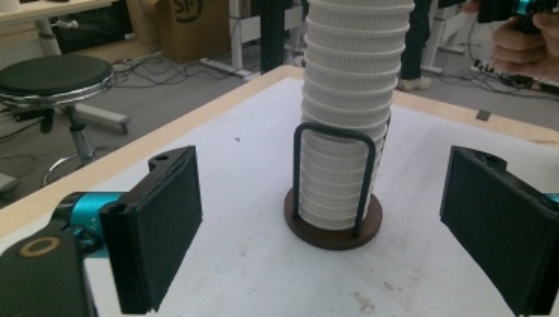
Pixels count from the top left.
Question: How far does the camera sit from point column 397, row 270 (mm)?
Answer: Around 301 mm.

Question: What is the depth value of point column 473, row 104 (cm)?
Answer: The camera is 217.6 cm from point column 473, row 104.

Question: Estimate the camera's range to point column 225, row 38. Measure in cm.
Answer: Point column 225, row 38 sits about 266.4 cm away.

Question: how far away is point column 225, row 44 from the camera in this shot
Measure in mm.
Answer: Point column 225, row 44 sits about 2688 mm away.

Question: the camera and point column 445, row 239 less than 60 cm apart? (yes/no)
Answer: yes

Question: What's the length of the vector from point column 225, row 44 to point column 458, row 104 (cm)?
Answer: approx 183.1 cm

